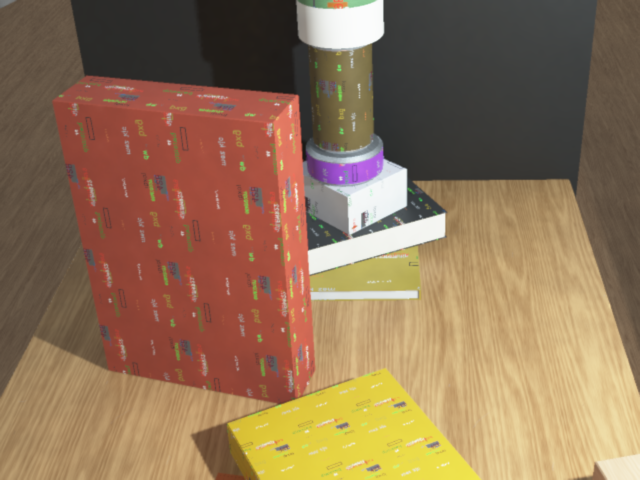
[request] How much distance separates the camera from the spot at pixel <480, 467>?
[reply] 80.2 cm
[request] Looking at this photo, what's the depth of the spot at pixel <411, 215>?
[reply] 107.0 cm
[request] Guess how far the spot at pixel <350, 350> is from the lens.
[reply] 94.4 cm
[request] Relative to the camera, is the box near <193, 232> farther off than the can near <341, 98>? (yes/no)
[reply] no
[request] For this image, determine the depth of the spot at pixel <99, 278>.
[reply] 87.2 cm
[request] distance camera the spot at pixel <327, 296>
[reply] 101.7 cm
